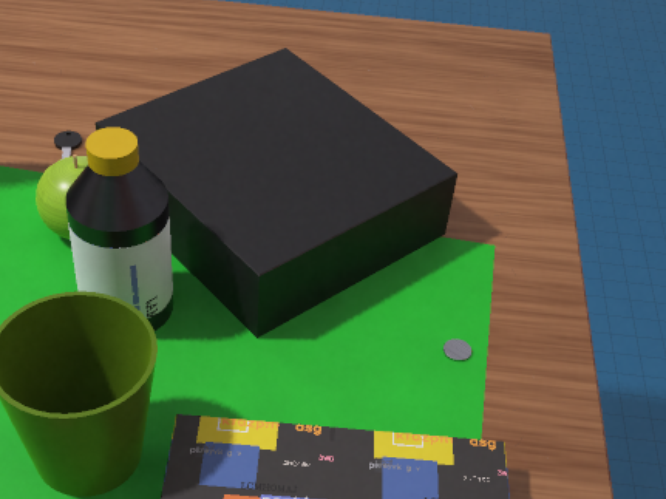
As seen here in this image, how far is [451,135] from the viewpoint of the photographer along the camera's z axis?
0.861 m

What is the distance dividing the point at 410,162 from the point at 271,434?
9.41 inches

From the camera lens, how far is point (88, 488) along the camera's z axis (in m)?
0.572

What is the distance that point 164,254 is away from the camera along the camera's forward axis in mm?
644

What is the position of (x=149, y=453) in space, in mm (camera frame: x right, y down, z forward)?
(-110, 122, 605)

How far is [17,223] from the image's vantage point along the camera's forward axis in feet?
2.438

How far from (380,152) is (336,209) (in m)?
0.073

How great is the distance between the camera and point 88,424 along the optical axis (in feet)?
1.696

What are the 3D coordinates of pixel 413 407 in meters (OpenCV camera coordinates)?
(0.051, 0.100, 0.647)

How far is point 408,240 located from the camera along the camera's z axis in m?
0.737

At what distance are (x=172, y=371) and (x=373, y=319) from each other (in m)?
0.142

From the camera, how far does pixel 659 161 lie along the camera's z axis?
221.6 cm

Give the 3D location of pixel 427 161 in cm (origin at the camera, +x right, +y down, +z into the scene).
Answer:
(6.7, -6.2, 73.5)

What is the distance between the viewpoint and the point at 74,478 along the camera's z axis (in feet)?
1.839

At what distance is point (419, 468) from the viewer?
1.902 feet
